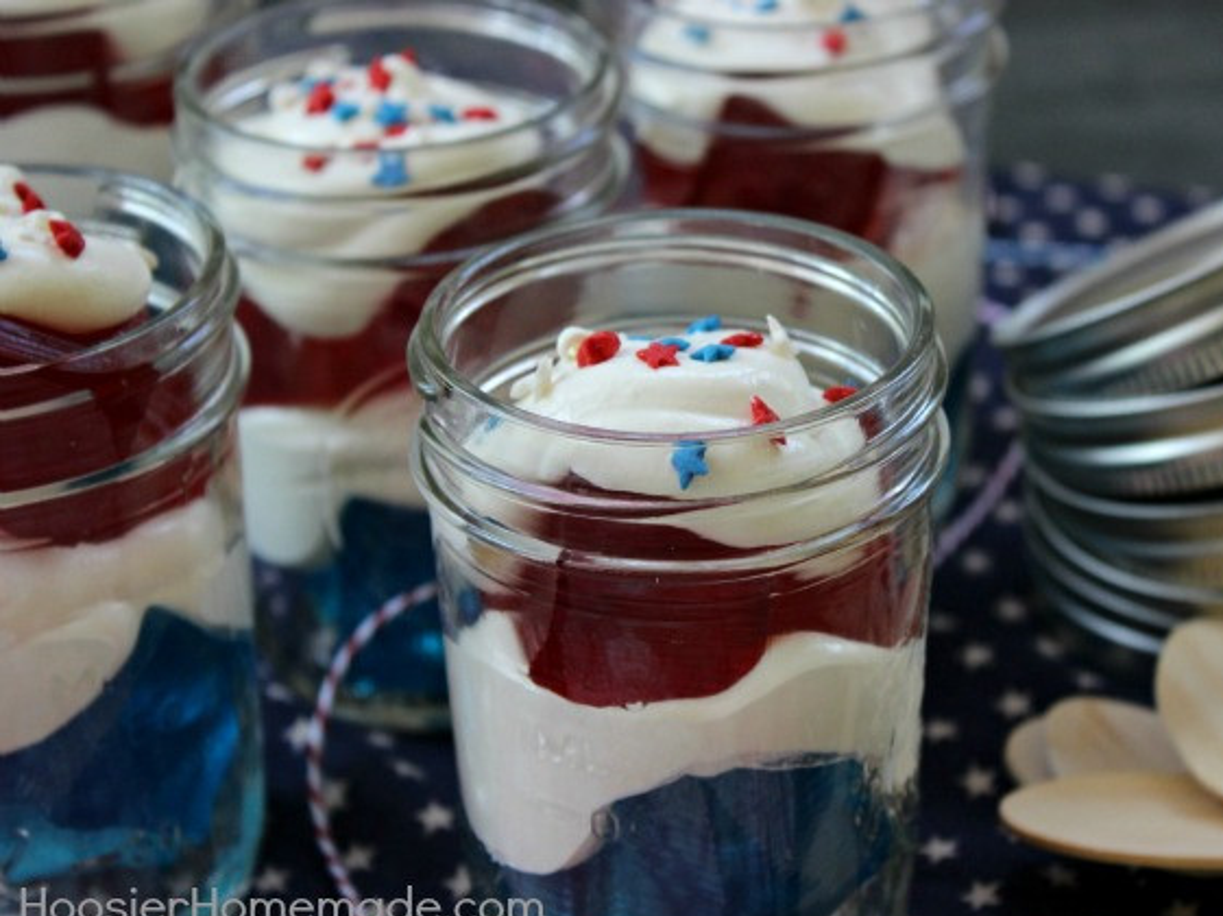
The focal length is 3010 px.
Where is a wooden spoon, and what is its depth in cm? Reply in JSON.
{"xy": [1145, 823], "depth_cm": 46.0}
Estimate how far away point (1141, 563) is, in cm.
51.5
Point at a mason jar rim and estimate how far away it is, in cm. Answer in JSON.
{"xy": [626, 227], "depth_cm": 44.8}
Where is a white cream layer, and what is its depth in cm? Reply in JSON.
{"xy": [661, 744], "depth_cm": 39.9}
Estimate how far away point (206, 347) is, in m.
0.432
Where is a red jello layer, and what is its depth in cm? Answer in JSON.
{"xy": [689, 609], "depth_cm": 39.5}
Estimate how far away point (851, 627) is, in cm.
40.6
